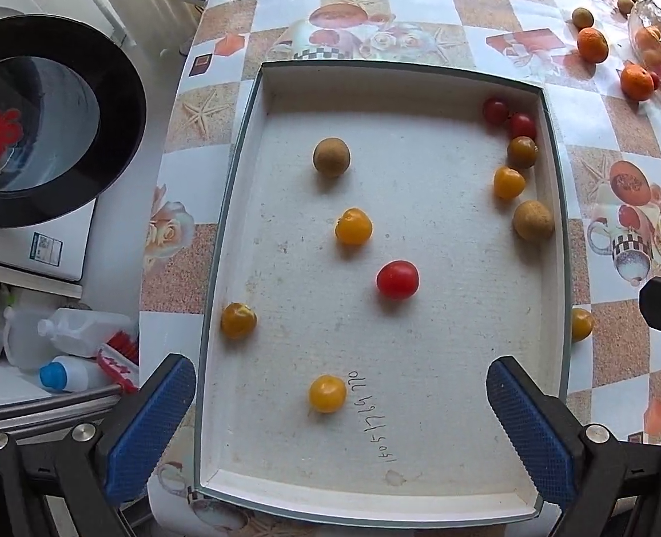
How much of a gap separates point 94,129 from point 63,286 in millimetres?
510

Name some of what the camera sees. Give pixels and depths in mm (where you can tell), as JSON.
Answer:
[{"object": "yellow tomato", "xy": [326, 393], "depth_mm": 190}, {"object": "washing machine", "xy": [22, 116]}, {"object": "shallow white tray", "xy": [245, 150], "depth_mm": 221}]

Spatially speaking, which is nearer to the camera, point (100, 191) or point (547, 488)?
point (547, 488)

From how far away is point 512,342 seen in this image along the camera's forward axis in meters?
0.201

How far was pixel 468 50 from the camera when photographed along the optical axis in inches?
9.76

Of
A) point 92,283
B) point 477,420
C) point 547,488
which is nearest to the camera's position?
point 547,488

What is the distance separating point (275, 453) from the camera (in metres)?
0.202

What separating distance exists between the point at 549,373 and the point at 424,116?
198 mm

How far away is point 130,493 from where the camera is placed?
0.196 ft

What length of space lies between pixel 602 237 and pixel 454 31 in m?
0.220

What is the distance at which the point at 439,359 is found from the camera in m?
0.203

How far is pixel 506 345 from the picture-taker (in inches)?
7.91

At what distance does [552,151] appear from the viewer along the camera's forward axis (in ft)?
0.633

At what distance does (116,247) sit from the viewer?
0.845m

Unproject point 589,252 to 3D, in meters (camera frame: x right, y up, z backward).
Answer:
(0.191, 0.010, -0.210)

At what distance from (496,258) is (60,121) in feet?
2.829

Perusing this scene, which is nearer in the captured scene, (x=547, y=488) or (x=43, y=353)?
(x=547, y=488)

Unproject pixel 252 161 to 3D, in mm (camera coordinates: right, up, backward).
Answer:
(-55, 75, -236)
